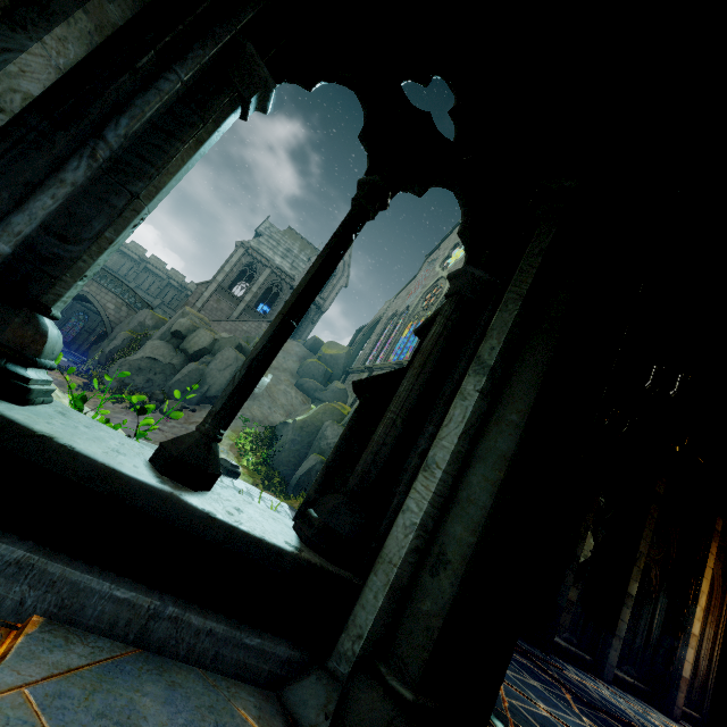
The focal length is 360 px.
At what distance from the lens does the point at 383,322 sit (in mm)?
37031

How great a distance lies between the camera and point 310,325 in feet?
136

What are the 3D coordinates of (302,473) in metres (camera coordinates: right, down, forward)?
(-2.70, 4.86, 16.12)

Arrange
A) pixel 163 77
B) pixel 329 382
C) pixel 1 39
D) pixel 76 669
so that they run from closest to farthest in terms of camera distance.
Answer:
pixel 76 669
pixel 1 39
pixel 163 77
pixel 329 382

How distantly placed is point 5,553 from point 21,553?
0.04m

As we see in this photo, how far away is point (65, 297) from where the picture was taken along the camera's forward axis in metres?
1.76

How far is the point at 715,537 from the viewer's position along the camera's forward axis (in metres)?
9.82

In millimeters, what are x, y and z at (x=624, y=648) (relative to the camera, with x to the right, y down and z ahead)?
(7009, 7651, 9773)

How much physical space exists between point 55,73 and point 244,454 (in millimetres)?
18544

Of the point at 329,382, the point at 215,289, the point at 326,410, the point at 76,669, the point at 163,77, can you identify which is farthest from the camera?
the point at 215,289

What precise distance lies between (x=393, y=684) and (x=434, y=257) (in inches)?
1458

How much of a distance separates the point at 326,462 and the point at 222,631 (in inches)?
64.5

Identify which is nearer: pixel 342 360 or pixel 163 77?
pixel 163 77

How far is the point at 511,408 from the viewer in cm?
195

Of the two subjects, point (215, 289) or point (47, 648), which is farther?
point (215, 289)

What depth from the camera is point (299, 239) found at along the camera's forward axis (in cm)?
4406

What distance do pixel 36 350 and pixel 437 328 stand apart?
225 centimetres

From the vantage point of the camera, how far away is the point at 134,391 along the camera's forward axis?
2142cm

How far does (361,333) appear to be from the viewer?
40469mm

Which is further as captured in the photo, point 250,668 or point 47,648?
point 250,668

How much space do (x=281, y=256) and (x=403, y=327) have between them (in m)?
18.4

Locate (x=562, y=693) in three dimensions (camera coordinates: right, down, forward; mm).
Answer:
(2811, 4653, 5125)

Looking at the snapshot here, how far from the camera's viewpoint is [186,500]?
5.29 feet
